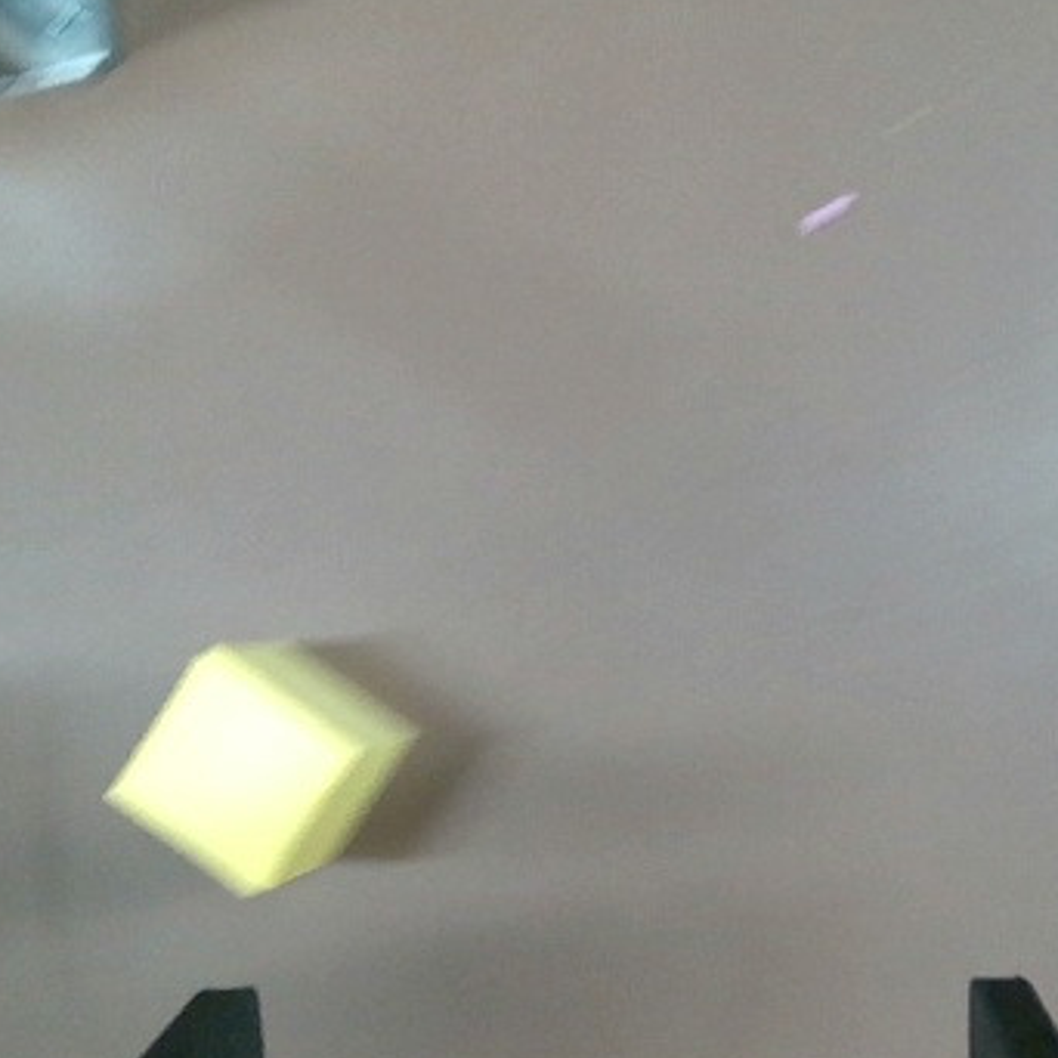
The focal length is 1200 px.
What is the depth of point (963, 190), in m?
0.45
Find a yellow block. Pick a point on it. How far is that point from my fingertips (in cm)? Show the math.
Where the fingertips would meet: pixel (621, 997), depth ≈ 16.4 cm
Yellow block: pixel (270, 756), depth ≈ 40.4 cm
Forward = object depth − fingertip depth = 40.4 − 16.4 = 24.0 cm
Right of the fingertips ≈ -13.4 cm
Down from the fingertips ≈ 0.6 cm
Total distance = √(forward² + right² + down²) = √(24.0² + (-13.4)² + 0.6²) = 27.5 cm
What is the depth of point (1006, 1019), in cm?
13.6
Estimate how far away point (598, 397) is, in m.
0.46
